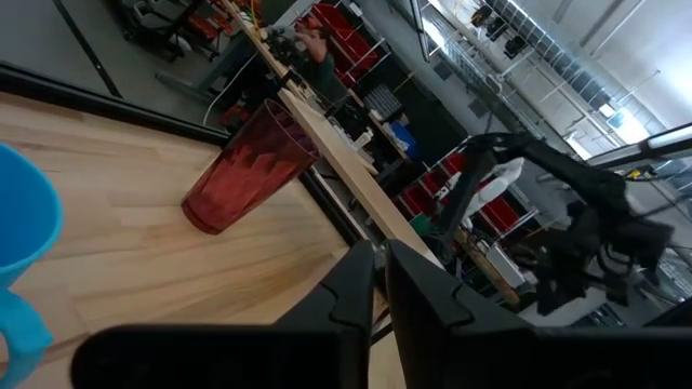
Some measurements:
viewer distance to the blue mug (inches): 7
point-to-point distance the red tumbler at (x=270, y=152)–the blue mug at (x=29, y=203) (inches): 9
the red tumbler distance from viewpoint (inches): 15
the red tumbler width (real) (inches): 3
max dimension of the red tumbler (inches): 7
